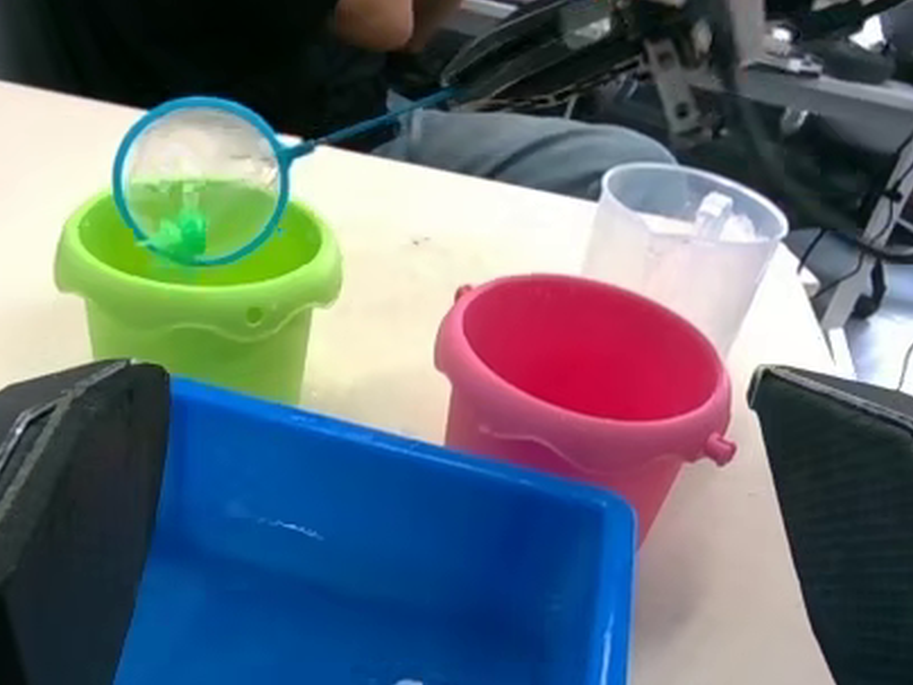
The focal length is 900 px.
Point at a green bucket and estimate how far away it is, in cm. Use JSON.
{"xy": [229, 324], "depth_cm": 35.3}
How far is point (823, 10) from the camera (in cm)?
33.1
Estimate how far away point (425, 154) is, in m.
0.93
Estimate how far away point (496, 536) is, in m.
0.31
